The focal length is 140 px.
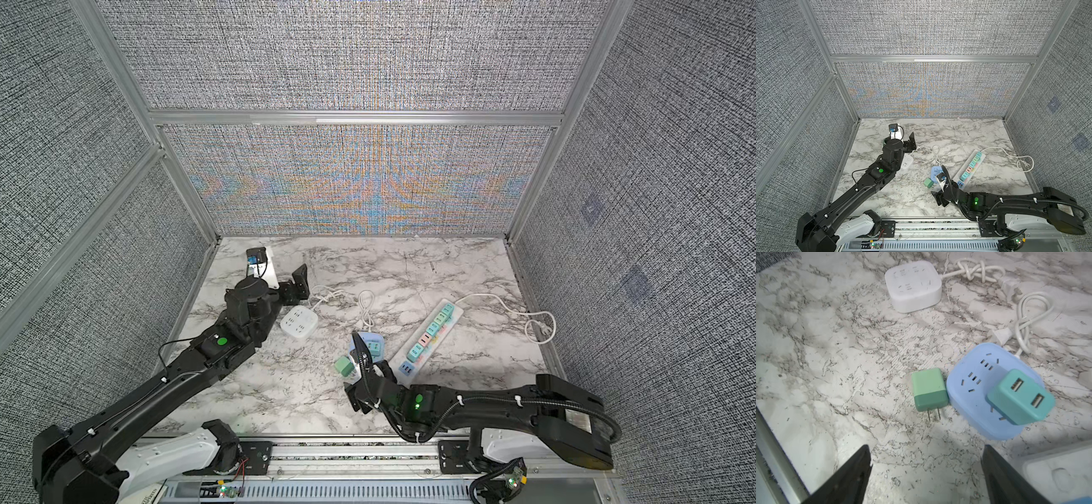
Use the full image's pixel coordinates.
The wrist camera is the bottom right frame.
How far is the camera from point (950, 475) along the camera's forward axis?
0.538 feet

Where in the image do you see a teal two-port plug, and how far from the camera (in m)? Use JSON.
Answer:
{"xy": [1020, 395], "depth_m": 0.116}

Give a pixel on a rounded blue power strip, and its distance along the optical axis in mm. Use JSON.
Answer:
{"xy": [960, 395], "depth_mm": 167}

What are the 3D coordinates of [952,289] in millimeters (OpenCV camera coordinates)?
(62, -178, 296)

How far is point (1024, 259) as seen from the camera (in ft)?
1.047

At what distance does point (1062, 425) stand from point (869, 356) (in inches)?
11.43

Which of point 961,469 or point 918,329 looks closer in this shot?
point 961,469

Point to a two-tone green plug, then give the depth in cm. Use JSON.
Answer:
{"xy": [929, 389], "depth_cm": 18.0}

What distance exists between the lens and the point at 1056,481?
0.130 meters

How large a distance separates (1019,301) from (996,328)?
8.3 cm

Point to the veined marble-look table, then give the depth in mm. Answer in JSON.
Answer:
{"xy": [819, 361], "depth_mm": 244}

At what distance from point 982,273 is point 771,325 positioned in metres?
0.439

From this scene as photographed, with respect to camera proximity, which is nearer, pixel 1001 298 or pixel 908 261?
pixel 1001 298

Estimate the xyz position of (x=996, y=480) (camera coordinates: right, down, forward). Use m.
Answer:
(0.041, 0.054, 0.080)

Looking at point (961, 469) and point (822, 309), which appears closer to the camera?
point (961, 469)

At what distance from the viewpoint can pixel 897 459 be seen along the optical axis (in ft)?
0.576

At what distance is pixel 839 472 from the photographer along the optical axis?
0.238ft

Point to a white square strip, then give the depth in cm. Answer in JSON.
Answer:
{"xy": [912, 286], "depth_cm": 25.6}

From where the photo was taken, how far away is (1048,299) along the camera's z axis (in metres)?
0.251

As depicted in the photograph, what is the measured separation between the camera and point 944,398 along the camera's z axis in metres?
0.175

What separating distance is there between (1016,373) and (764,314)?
1.570 feet

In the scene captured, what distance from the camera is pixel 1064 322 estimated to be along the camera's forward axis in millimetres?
237
